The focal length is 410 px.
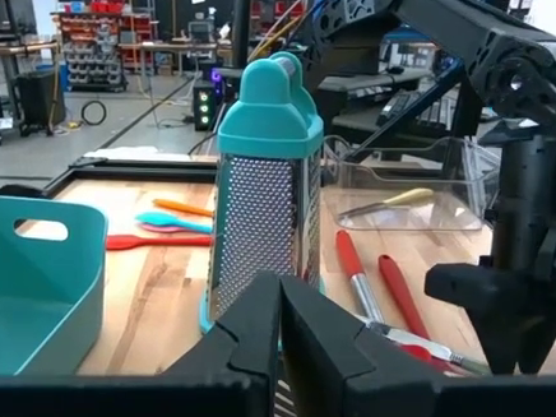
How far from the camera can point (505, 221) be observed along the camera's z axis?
0.303m

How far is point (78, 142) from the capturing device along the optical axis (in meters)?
3.166

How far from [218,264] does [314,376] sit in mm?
264

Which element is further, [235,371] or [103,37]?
[103,37]

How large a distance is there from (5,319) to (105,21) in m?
4.793

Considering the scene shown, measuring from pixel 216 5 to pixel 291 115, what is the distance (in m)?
4.469

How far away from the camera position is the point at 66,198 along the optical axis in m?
0.634

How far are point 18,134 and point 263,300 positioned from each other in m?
4.037

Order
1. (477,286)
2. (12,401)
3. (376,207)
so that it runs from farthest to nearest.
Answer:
(376,207), (477,286), (12,401)

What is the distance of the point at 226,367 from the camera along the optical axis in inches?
2.33

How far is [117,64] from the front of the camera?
451.5cm

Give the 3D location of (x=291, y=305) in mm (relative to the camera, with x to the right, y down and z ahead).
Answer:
(3, 21, 89)

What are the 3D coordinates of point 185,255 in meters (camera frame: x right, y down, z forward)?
(-0.119, 0.060, 0.518)

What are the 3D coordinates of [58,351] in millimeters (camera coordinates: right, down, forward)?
(-166, 108, 293)

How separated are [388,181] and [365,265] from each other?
0.167 metres

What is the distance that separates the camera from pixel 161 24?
442.6 cm

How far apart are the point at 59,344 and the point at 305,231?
8.15 inches

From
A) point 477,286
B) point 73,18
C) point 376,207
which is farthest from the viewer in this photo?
point 73,18

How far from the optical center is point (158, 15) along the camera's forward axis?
14.390 feet

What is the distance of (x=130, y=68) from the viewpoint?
4739 millimetres

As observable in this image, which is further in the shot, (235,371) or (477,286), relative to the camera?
(477,286)

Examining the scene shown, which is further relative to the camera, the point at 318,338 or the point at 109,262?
the point at 109,262

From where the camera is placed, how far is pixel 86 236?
15.19 inches
